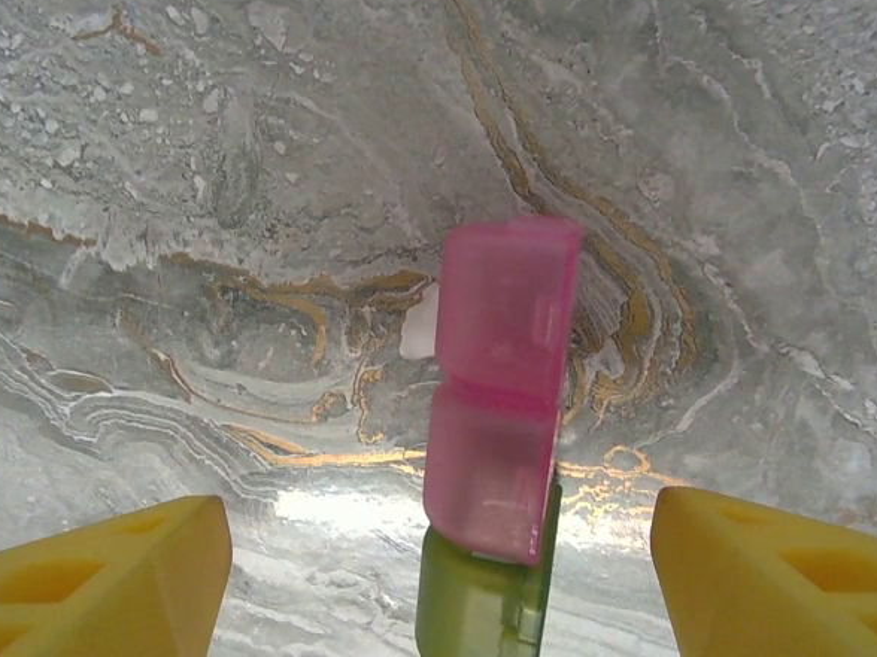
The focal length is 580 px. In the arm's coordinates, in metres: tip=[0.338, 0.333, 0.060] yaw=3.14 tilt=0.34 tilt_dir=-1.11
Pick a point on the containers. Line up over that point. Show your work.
Containers: at (491, 450)
Going straight down, the gripper lands at: (451, 484)
Error right in the picture ~ 0.007 m
Error up in the picture ~ 0.006 m
Picture right, in the arm's axes = (cos(yaw), sin(yaw)) = (cos(3.14), sin(3.14)) = (-1.000, 0.002)
Picture up, in the arm's axes = (-sin(yaw), cos(yaw)) = (-0.002, -1.000)
Move = error right * picture right + error up * picture up = 0.007 * (-1.000, 0.002) + 0.006 * (-0.002, -1.000) = (-0.007, -0.006) m
New position = tip + move = (0.338, 0.333) + (-0.007, -0.006) = (0.331, 0.327) m
Distance to move = sqrt((-0.007)**2 + (-0.006)**2) = 0.009 m
Lined up to begin with (within 0.02 m)? 0.009 < 0.02, so yes
